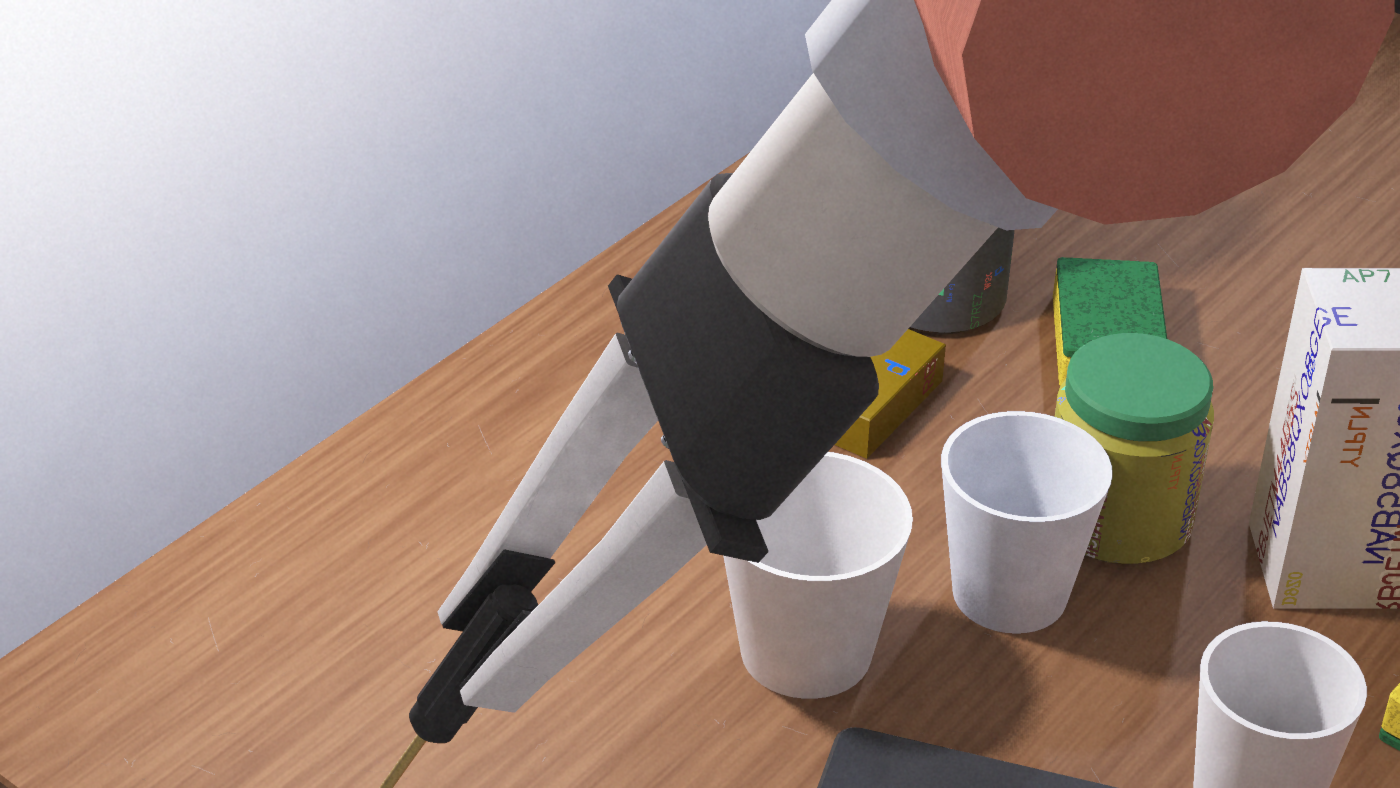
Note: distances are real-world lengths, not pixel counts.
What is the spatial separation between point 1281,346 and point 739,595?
16.11 inches

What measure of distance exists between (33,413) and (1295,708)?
67.5 centimetres

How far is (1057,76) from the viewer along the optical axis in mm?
562

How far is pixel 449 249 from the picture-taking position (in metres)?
1.53

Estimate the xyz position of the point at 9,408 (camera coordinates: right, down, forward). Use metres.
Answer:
(-0.365, 0.008, 1.277)

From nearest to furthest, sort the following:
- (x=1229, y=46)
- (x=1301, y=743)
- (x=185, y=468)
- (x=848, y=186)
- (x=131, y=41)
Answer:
(x=1229, y=46), (x=848, y=186), (x=1301, y=743), (x=131, y=41), (x=185, y=468)

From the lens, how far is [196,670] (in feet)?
3.72

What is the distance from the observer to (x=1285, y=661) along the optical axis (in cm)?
103.1

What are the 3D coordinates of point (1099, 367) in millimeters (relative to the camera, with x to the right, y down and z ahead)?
(194, -13, 1171)

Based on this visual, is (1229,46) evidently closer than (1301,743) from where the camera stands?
Yes

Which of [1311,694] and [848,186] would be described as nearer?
[848,186]

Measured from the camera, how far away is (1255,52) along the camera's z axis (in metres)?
0.57

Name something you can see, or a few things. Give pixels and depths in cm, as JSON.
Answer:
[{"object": "jar", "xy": [1142, 439], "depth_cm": 114.8}]

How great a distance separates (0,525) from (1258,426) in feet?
2.23

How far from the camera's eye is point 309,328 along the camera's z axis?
4.749ft

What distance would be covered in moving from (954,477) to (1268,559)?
0.17 m

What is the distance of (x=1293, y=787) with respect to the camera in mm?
996

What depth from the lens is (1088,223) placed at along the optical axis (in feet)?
4.71
